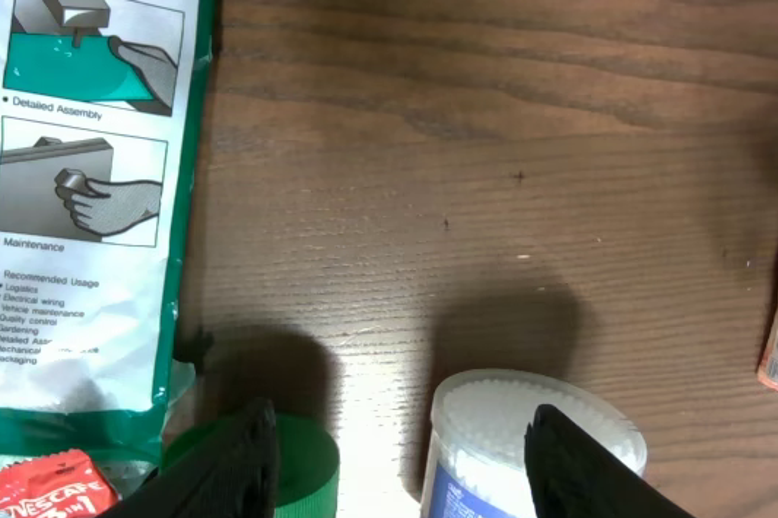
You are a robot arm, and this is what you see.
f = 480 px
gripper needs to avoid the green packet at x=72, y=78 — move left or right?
right
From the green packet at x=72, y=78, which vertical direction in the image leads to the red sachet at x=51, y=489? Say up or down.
down
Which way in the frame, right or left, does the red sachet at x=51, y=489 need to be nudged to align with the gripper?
right
